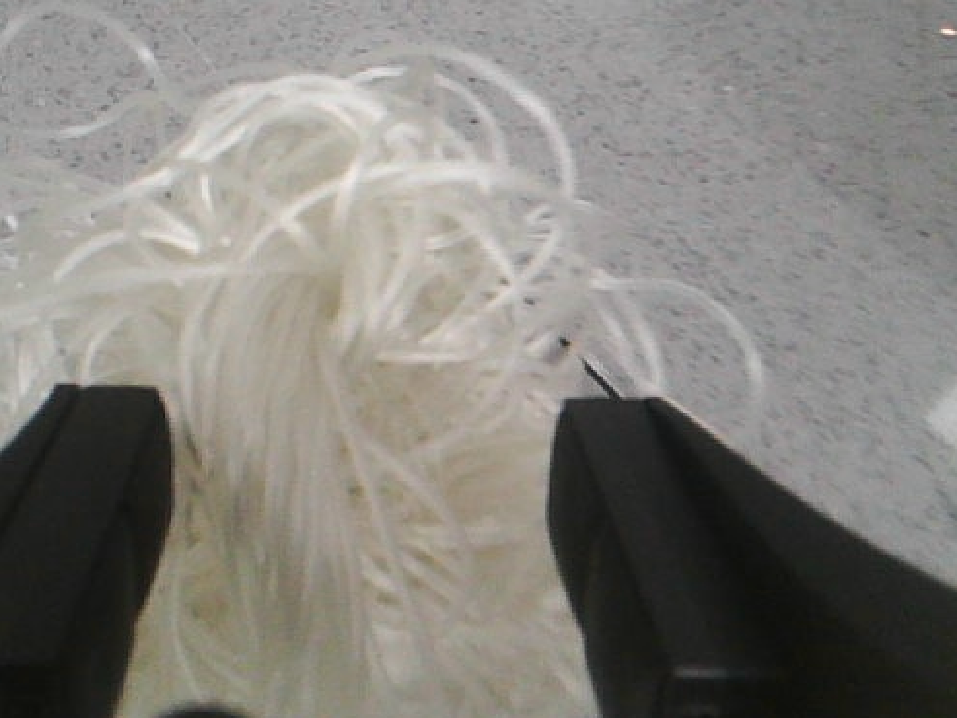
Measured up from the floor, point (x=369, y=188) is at 12 centimeters.
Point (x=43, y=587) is 16 centimeters above the floor.
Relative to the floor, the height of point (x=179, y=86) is 0 centimeters.
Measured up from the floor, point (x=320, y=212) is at 11 centimeters.
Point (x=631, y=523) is 15 centimeters above the floor.
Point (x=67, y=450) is 14 centimeters above the floor.
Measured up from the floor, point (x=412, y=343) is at 11 centimeters.
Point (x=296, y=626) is 10 centimeters above the floor.
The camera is 24 centimeters above the floor.
